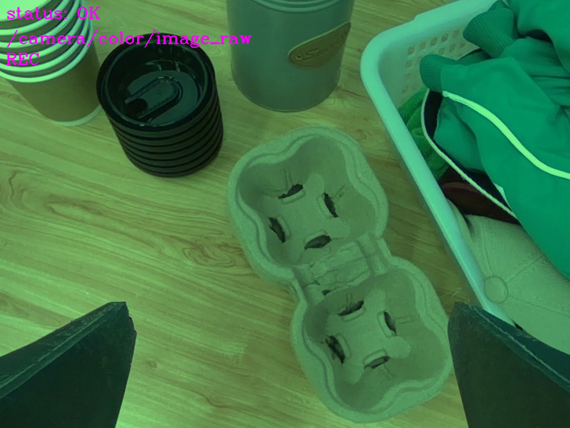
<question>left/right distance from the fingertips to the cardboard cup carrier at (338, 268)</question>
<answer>Right: 3.1 cm.</answer>
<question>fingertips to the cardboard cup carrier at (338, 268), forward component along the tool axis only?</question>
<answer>~15.2 cm.</answer>
